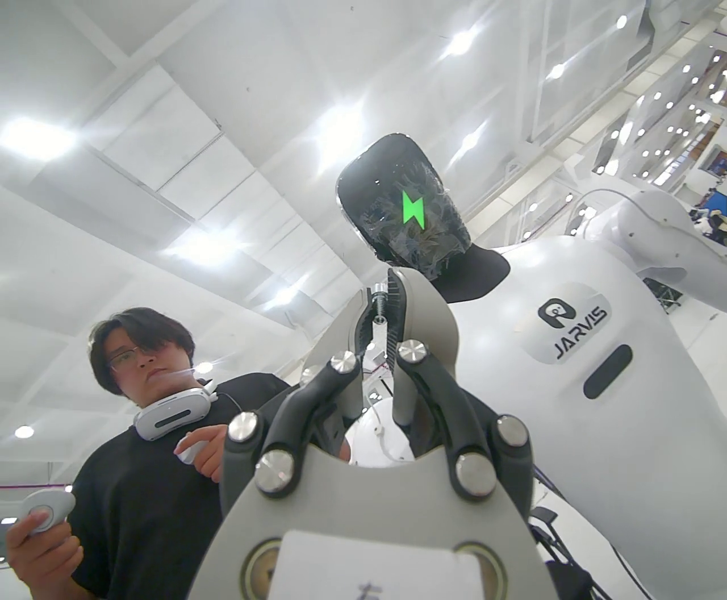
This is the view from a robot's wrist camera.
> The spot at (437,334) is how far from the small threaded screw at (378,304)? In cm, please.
3.3 cm
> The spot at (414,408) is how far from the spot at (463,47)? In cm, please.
381.1 cm
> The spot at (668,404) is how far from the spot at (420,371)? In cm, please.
35.9 cm
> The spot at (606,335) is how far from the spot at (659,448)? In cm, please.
11.7 cm
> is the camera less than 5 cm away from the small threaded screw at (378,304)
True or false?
false
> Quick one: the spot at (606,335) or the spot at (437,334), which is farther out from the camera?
the spot at (606,335)
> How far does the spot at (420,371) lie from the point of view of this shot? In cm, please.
7.9 cm
